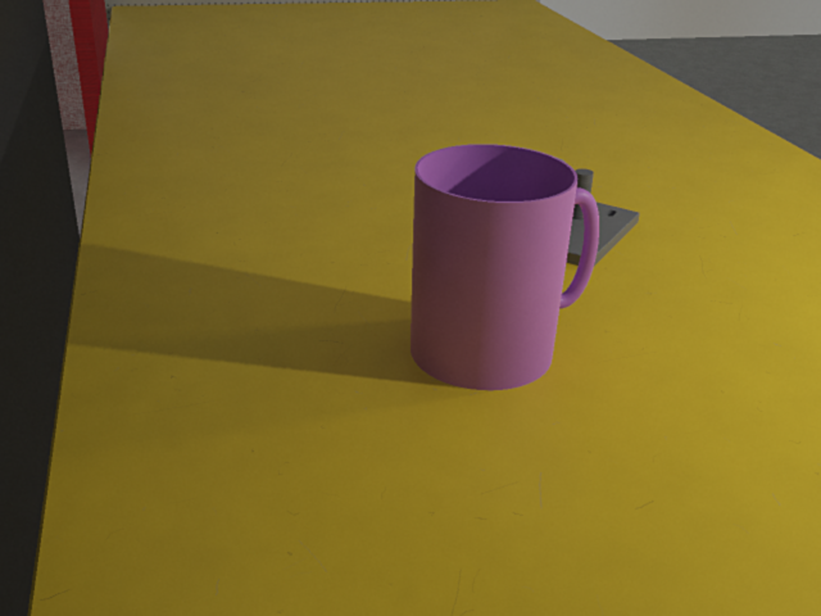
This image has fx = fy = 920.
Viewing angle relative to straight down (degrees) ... 61
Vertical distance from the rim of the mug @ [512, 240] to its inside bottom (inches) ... 4.7
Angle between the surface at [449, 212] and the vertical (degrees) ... 0
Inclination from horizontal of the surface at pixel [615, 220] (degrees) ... 6
